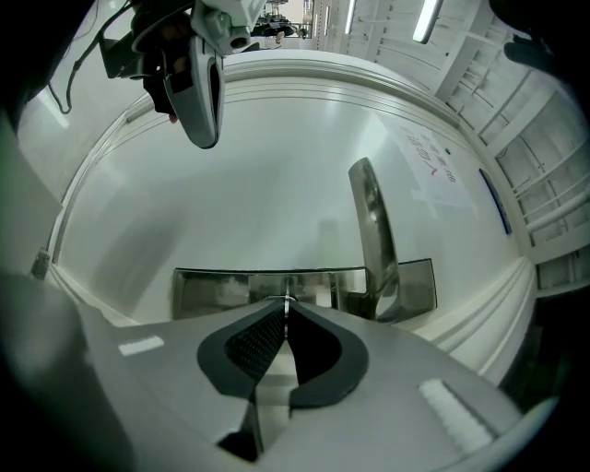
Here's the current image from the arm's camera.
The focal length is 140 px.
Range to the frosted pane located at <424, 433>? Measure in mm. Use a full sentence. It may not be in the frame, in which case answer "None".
None
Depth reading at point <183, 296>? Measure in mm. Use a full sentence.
The camera sees point <183, 296> at a depth of 127 mm.
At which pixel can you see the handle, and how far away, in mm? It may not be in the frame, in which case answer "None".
<371, 231>, 95 mm
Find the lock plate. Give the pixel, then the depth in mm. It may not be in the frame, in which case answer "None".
<213, 289>, 131 mm
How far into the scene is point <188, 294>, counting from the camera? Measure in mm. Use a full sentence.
The camera depth at point <188, 294> is 128 mm.
